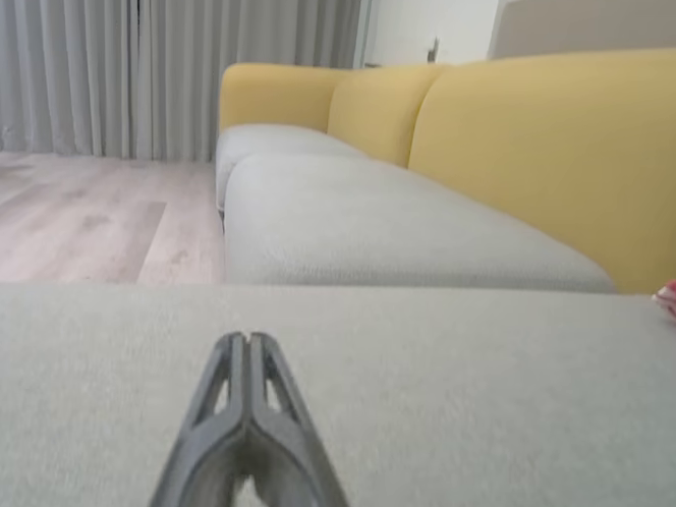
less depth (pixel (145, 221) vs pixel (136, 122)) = pixel (145, 221)
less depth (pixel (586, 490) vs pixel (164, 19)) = pixel (586, 490)
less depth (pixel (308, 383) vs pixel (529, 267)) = pixel (308, 383)
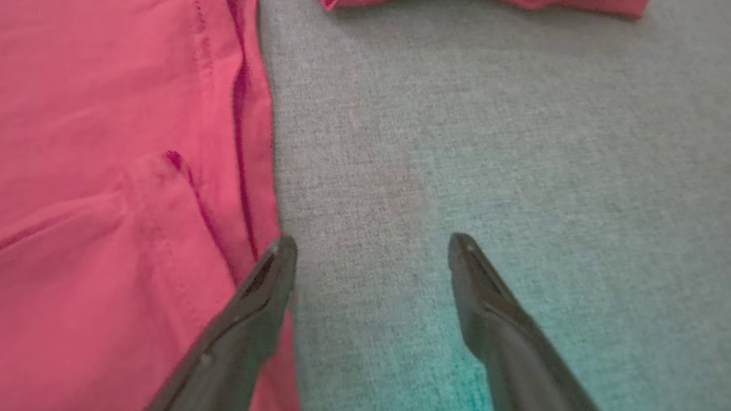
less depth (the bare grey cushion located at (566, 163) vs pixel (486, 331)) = pixel (486, 331)
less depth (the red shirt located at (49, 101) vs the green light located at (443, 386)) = green light
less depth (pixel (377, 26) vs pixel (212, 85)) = pixel (212, 85)
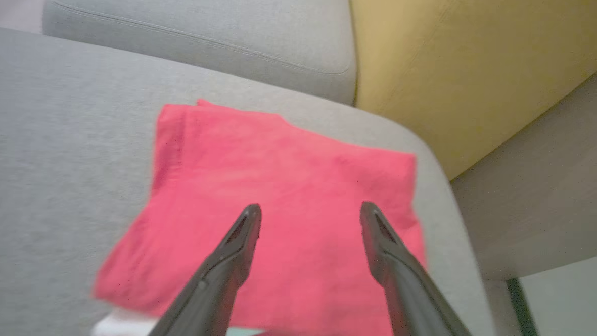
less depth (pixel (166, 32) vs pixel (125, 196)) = pixel (125, 196)
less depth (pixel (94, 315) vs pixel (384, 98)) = pixel (94, 315)
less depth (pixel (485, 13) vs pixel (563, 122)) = pixel (485, 13)
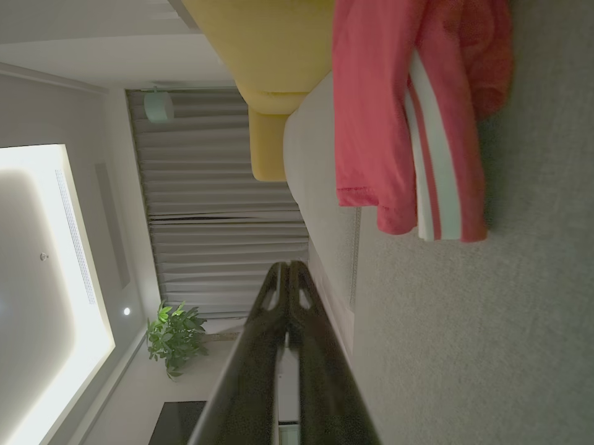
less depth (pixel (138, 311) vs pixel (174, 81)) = pixel (174, 81)
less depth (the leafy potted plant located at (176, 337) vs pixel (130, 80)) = pixel (130, 80)
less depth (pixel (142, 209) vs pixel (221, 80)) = pixel (221, 80)
